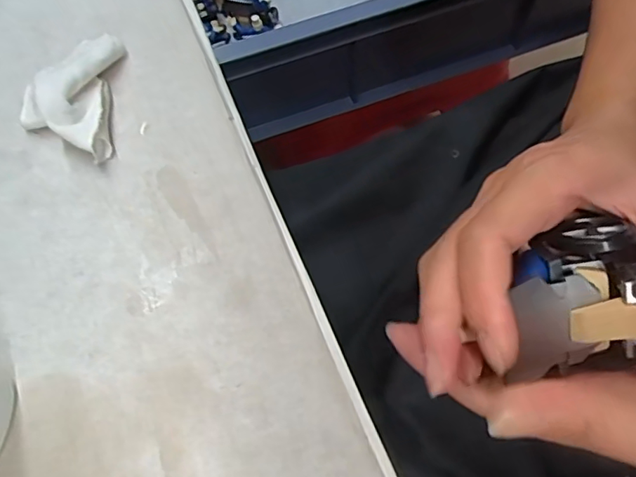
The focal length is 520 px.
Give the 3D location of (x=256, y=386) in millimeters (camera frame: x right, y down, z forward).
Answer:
(-20, 49, 172)

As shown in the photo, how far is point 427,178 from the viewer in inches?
12.33

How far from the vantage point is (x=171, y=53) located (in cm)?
23.2

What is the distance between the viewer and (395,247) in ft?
1.010

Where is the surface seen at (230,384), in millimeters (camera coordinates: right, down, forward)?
(-29, 48, 172)

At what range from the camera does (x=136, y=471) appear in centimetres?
16.3

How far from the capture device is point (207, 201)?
202 millimetres

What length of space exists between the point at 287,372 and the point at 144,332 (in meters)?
0.053

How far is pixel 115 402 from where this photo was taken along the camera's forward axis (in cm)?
17.2

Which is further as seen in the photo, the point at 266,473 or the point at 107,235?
the point at 107,235

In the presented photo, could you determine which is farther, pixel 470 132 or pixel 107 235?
pixel 470 132

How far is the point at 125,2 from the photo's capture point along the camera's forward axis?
9.95 inches

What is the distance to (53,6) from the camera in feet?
0.838

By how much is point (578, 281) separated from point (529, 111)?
181 millimetres

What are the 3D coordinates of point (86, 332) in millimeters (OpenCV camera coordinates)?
(-81, 33, 183)

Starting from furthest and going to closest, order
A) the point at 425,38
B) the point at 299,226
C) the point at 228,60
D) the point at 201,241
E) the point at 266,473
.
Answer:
the point at 425,38, the point at 228,60, the point at 299,226, the point at 201,241, the point at 266,473

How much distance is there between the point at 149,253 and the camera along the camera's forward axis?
195mm

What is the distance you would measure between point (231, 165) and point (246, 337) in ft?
0.231

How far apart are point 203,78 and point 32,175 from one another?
8.1 centimetres

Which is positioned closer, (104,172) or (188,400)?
(188,400)

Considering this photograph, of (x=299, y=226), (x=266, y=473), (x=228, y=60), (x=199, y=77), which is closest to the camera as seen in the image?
(x=266, y=473)

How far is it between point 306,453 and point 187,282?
0.073 metres

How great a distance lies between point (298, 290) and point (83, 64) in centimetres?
13.3
